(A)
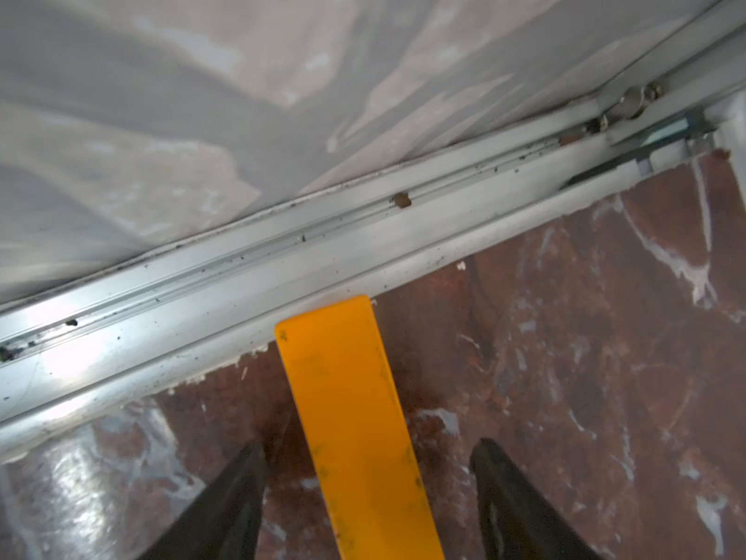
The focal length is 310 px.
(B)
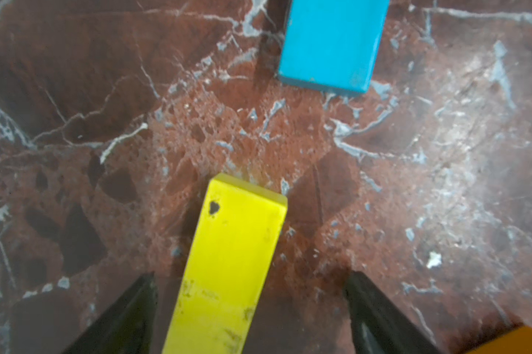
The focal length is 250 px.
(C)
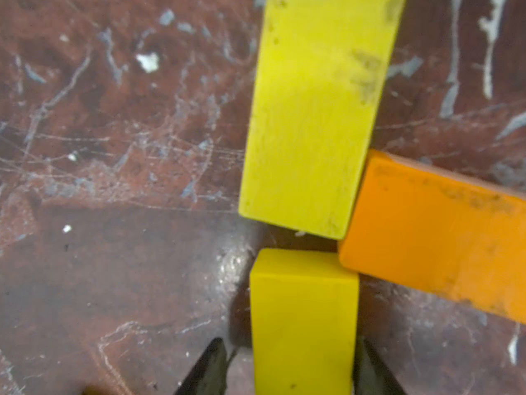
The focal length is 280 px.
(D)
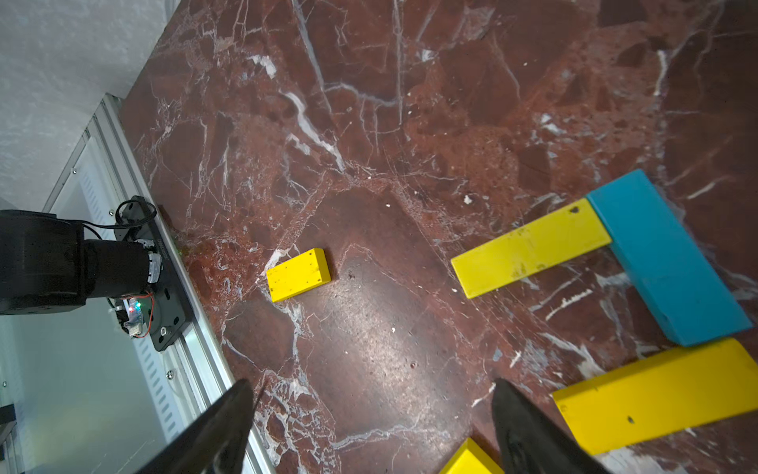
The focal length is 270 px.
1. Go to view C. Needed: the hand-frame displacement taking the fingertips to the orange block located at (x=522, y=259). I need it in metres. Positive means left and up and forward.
[-0.056, +0.044, -0.009]
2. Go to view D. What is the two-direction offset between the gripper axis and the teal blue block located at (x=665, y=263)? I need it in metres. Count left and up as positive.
[-0.163, +0.010]
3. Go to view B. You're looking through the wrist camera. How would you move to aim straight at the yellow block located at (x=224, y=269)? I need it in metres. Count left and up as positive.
[+0.010, +0.009]
